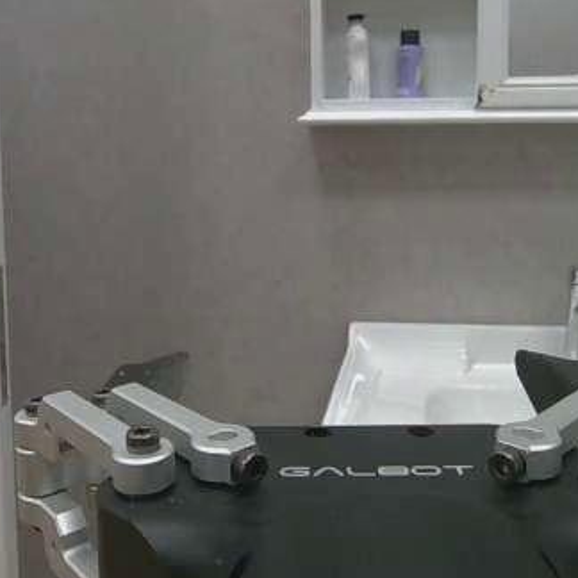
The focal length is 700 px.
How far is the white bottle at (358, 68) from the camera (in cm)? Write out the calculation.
Real size ≈ 14.5 cm
Edge pixels: (358, 15), (358, 99)
Size in the image = 99 - 15 = 84 px
Distance from the camera = focal length × real size / size in the image = 700 × 14.5 / 84 = 120.8 cm
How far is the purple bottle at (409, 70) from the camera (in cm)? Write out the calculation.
Real size ≈ 11.9 cm
Edge pixels: (409, 29), (409, 97)
Size in the image = 97 - 29 = 68 px
Distance from the camera = focal length × real size / size in the image = 700 × 11.9 / 68 = 122.5 cm
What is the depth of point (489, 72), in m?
1.143
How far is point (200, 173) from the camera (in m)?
1.347
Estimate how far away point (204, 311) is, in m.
1.370
